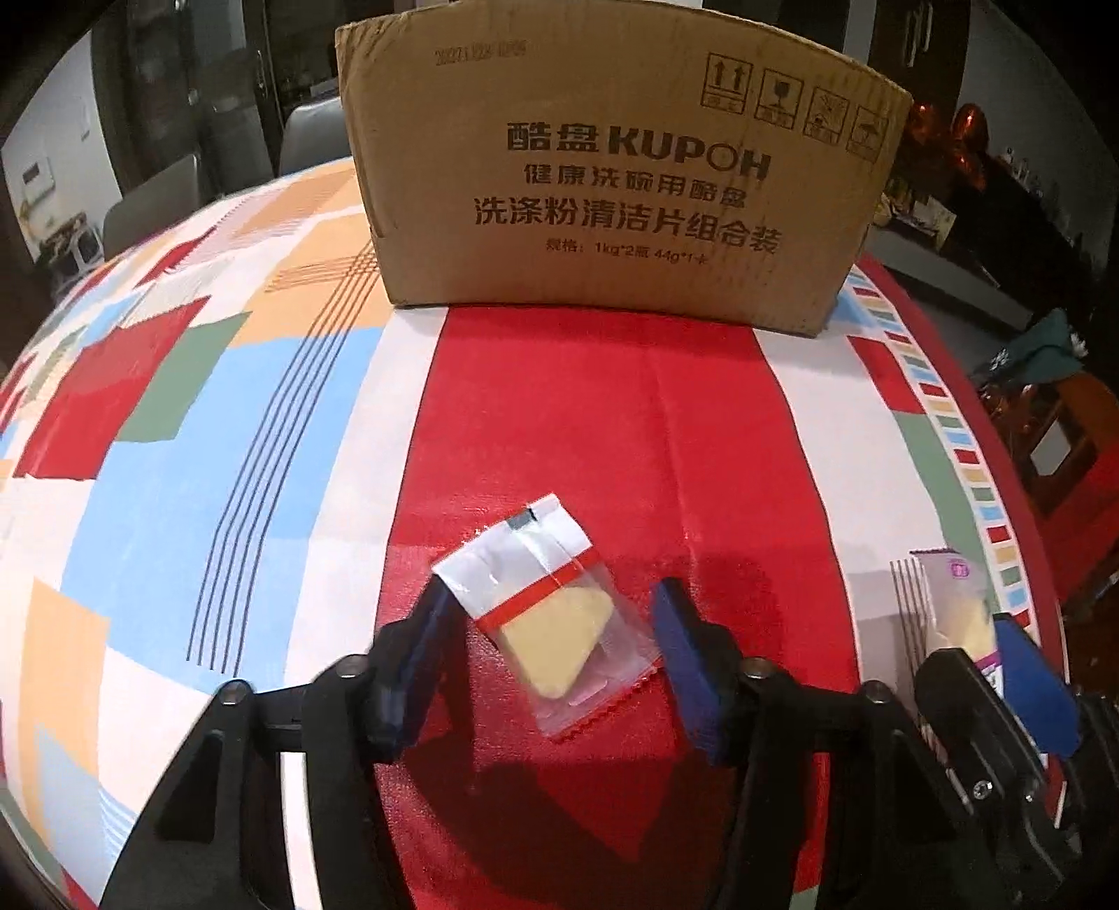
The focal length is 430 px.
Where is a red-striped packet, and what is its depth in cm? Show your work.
Position in the image: (533, 582)
Edges: (500, 649), (609, 575)
Size in pixels = √((609 − 500)² + (649 − 575)²) = 132 px
Actual size ≈ 3.8 cm
Distance from the camera = focal length × actual size / size in pixels = 430 × 3.8 / 132 = 12.4 cm
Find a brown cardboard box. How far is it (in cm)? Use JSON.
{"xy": [600, 152], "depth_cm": 12.8}
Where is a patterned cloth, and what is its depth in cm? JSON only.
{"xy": [246, 456], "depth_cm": 15.2}
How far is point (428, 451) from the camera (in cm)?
15.3
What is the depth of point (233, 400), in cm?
17.0
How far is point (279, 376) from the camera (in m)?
0.177
